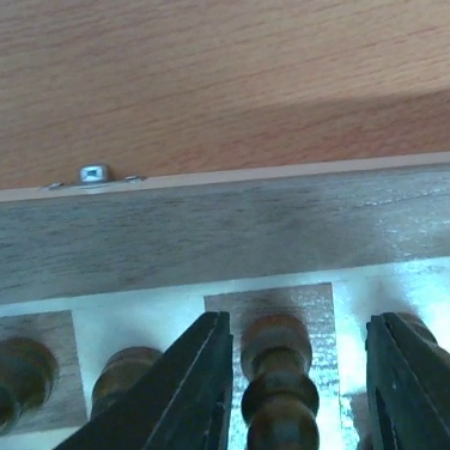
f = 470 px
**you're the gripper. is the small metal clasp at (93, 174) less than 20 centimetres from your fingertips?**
Yep

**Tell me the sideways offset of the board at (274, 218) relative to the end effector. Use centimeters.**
left by 0.6

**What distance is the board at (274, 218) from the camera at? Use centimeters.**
10.9

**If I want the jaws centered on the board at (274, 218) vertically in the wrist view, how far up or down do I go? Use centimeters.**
up by 1.6

